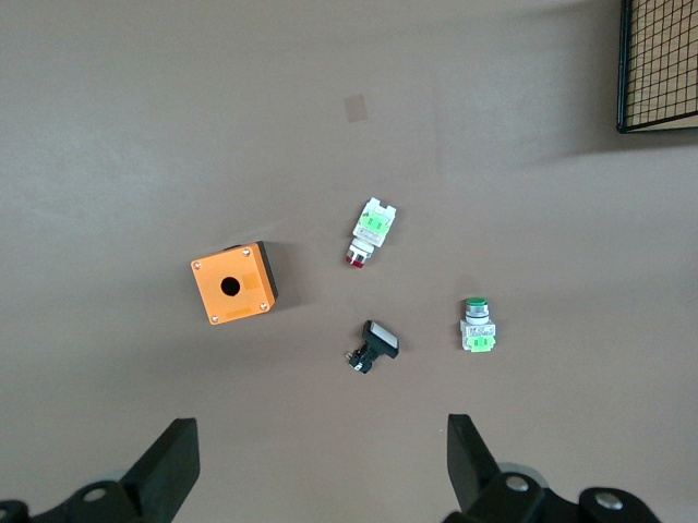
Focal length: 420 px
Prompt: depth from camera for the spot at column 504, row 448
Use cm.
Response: 58.1 centimeters or so.

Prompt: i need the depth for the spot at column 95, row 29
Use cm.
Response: 48.2 centimeters or so.

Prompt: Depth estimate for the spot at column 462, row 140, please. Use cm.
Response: It's 50.7 centimeters away.

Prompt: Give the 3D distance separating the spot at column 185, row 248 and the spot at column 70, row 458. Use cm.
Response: Somewhere around 34.3 centimeters.

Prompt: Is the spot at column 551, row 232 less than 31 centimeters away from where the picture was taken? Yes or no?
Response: No

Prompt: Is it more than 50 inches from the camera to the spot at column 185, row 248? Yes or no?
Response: No

